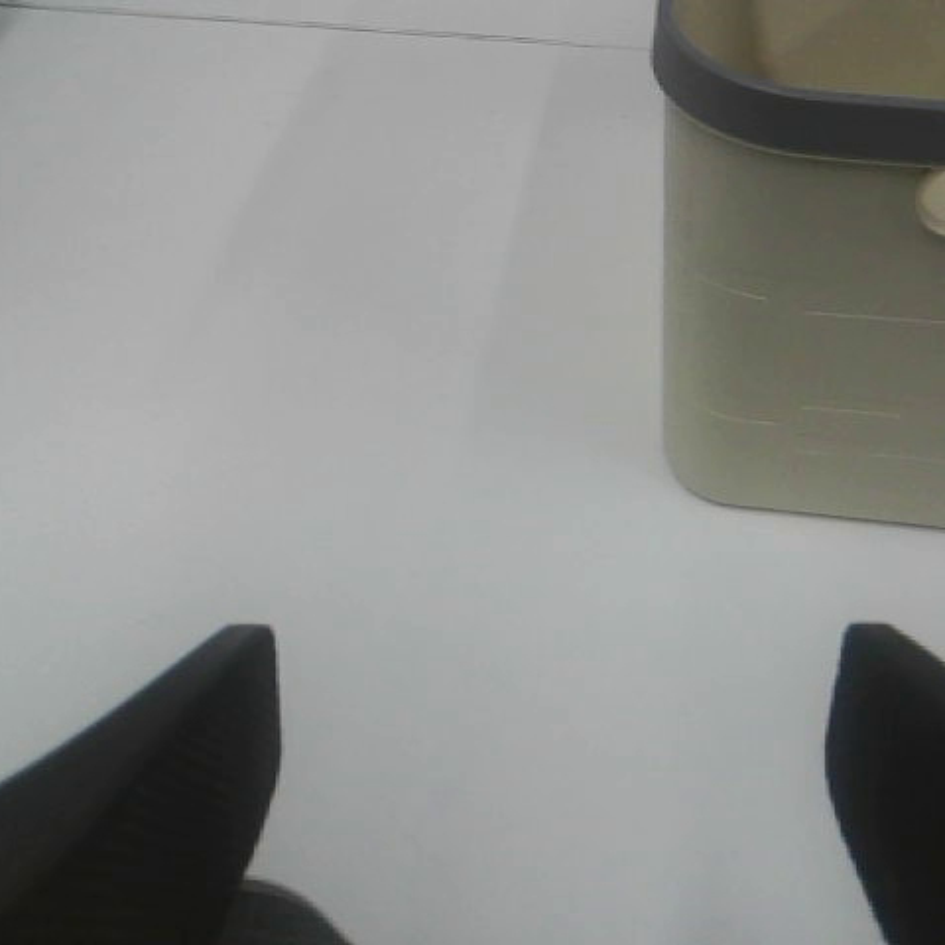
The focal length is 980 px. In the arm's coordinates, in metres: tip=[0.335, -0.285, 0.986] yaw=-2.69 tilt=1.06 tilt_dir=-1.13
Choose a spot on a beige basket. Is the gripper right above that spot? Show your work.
Beige basket: pixel (888, 335)
Spot straight below the gripper: below the image
Error right in the image ≈ 0.117 m
Error up in the image ≈ 0.179 m
Image right, in the arm's axes = (cos(yaw), sin(yaw)) = (cos(-2.69), sin(-2.69)) = (-0.900, -0.436)
Image up, in the arm's axes = (-sin(yaw), cos(yaw)) = (0.436, -0.900)
Move = error right × image right + error up × image up = 0.117 × (-0.900, -0.436) + 0.179 × (0.436, -0.900) = (-0.027, -0.212) m
New position = tip + move = (0.335, -0.285) + (-0.027, -0.212) = (0.308, -0.497) m
Length of the move = √((-0.027)² + (-0.212)²) = 0.214 m
Lined up (within 0.02 m)? 0.214 ≥ 0.02, so no
